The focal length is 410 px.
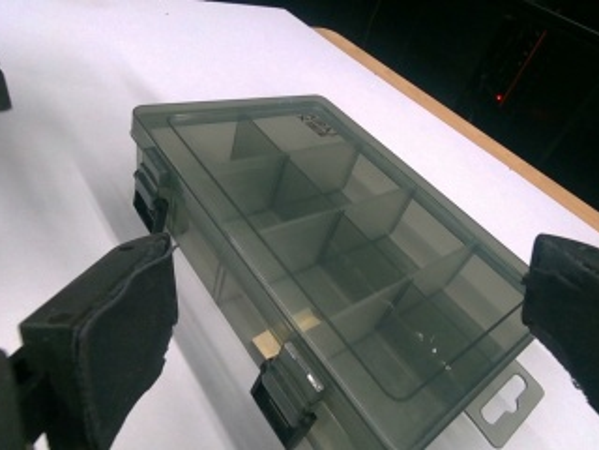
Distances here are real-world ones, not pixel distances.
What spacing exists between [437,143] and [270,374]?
0.322m

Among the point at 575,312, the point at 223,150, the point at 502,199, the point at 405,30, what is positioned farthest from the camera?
the point at 405,30

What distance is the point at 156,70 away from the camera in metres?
0.345

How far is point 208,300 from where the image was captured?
192mm

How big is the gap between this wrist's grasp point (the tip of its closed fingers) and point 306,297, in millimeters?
45

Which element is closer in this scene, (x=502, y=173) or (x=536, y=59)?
(x=502, y=173)

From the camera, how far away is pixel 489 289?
19.7 cm

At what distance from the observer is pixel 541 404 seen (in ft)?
0.656

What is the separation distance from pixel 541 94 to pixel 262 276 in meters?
1.838

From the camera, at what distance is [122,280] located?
0.070m

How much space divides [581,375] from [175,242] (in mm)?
182

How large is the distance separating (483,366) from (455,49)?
145.1 centimetres

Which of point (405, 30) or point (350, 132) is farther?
point (405, 30)

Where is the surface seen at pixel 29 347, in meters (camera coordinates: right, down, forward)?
(-0.038, 0.017, 0.058)

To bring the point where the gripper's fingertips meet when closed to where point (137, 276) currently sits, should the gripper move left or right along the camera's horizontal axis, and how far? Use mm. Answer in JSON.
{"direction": "left", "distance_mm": 41}

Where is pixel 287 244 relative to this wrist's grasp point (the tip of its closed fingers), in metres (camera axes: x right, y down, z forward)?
(-0.018, 0.003, 0.081)

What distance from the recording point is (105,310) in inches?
2.48

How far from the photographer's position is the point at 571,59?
1.466 meters

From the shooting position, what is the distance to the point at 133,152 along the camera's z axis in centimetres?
25.8

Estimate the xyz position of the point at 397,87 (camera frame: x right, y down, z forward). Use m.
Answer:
(0.133, -0.185, 0.543)

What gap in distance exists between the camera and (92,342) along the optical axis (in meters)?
0.060

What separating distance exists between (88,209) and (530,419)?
0.244 metres

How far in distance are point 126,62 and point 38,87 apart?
3.14 inches

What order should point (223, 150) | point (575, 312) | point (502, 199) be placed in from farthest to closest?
point (502, 199) → point (223, 150) → point (575, 312)

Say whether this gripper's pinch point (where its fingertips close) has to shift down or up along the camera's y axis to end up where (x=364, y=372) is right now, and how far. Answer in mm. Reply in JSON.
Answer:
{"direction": "down", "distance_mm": 42}

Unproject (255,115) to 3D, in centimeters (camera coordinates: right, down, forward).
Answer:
(-2.7, -6.7, 24.9)
